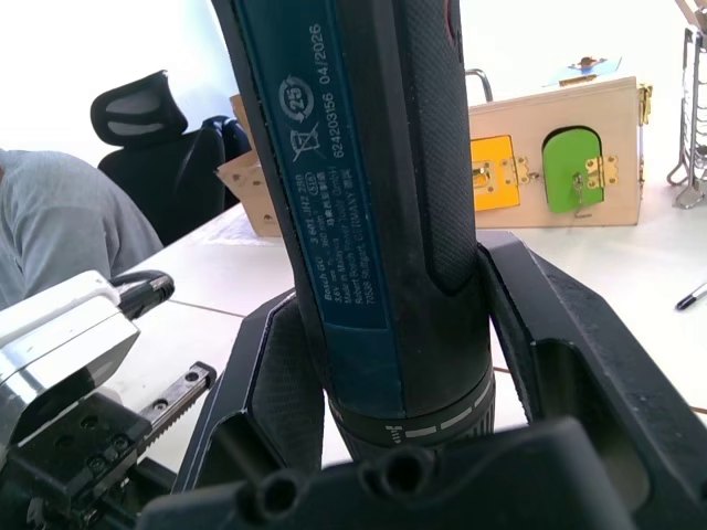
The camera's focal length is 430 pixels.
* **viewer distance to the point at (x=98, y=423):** 16.3 cm
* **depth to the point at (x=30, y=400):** 11.9 cm
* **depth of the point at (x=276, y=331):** 7.7 cm
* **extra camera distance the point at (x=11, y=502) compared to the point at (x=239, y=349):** 7.9 cm
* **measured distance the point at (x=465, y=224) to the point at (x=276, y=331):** 3.7 cm
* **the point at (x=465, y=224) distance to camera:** 7.1 cm
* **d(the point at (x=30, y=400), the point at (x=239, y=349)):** 8.8 cm
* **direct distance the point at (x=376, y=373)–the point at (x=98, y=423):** 14.1 cm
